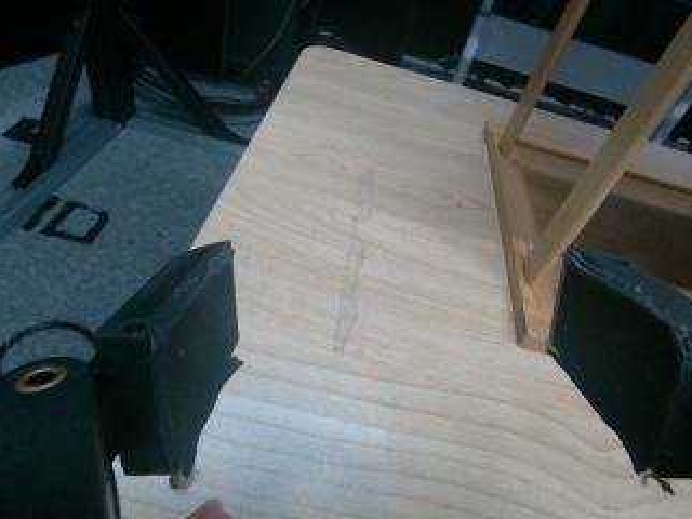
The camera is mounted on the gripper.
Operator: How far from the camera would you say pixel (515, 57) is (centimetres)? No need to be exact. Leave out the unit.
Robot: 155
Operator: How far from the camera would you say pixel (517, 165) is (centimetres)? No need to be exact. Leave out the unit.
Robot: 35
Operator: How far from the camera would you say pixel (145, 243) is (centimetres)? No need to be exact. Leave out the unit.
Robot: 109
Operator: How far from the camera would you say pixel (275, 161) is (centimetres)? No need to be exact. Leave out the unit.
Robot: 30
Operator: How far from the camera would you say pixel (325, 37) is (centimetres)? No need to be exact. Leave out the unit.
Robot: 161
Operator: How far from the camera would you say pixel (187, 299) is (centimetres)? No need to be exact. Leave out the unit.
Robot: 8
